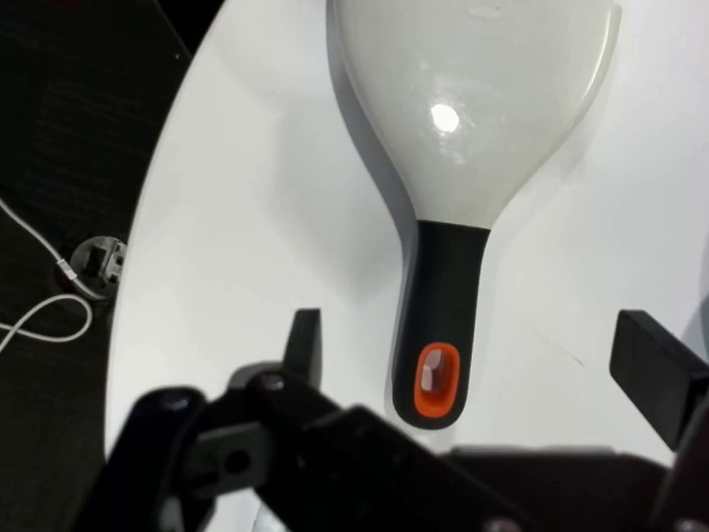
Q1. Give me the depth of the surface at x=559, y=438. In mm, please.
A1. The depth is 297 mm.

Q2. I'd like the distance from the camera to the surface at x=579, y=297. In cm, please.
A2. Close to 30 cm.

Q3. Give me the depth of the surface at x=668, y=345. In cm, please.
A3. The depth is 13 cm.

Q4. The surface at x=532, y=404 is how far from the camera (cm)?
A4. Somewhere near 29 cm.

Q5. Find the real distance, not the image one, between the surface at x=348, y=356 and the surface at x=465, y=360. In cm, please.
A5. Roughly 6 cm in a straight line.

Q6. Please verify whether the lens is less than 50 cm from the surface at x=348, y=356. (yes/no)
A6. Yes

